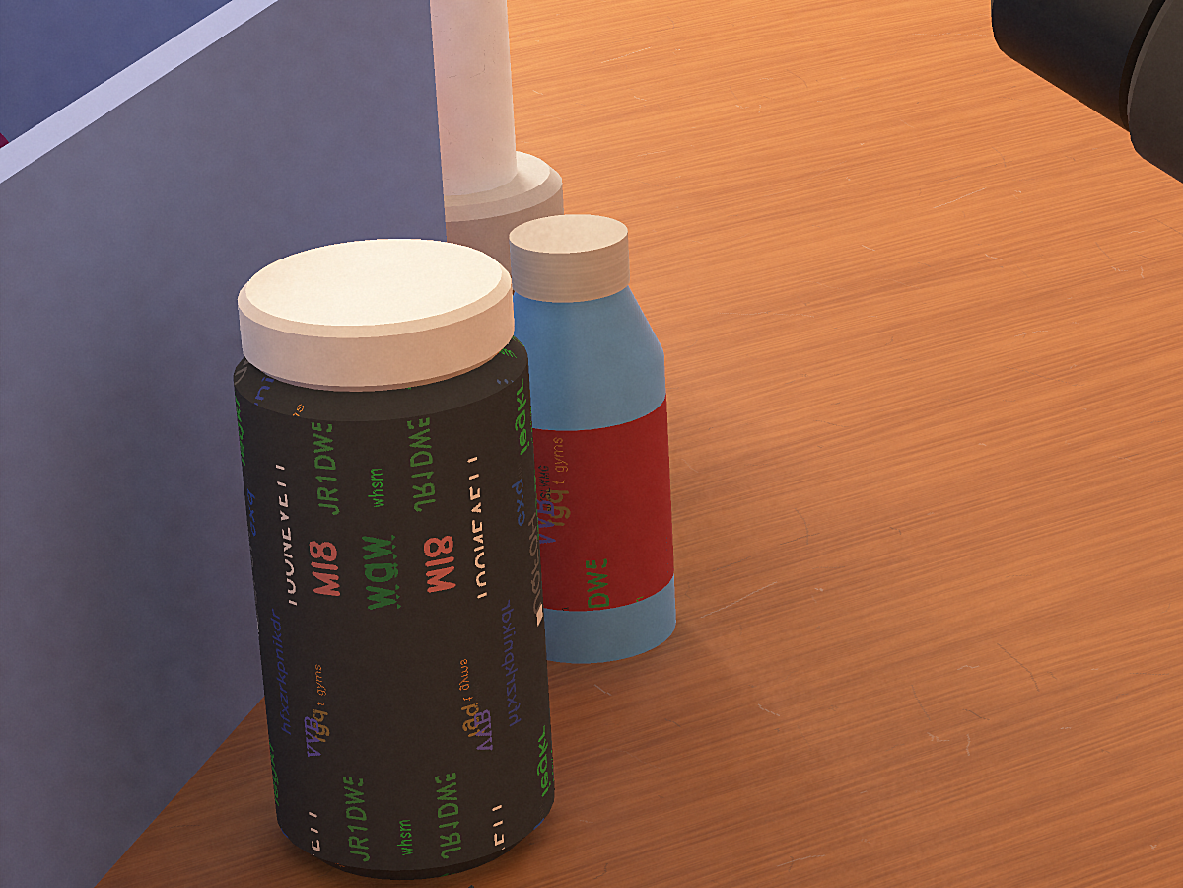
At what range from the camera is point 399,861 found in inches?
28.85

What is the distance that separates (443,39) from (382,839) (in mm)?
407

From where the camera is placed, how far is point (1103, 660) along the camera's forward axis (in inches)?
32.53

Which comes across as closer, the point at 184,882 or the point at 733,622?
the point at 184,882

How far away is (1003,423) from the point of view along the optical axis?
975mm

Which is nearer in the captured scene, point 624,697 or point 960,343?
point 624,697

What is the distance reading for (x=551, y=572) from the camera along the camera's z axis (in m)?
0.831

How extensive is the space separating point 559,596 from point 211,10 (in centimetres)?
20.6

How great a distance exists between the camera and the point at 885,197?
117.8 centimetres

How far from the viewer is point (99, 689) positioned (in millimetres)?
741

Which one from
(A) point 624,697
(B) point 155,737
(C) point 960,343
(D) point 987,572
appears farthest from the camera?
(C) point 960,343

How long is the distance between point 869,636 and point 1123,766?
9.3 cm

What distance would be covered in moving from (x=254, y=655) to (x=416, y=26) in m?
0.188

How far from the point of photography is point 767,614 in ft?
2.826

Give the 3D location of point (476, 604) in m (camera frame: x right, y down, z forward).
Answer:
(-0.025, 0.035, 0.715)

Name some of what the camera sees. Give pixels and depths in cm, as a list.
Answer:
- bottle [594, 440]: 81.6 cm

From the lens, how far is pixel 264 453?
0.707 m

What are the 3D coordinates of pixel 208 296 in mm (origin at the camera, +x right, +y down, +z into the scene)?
(-92, -35, 781)
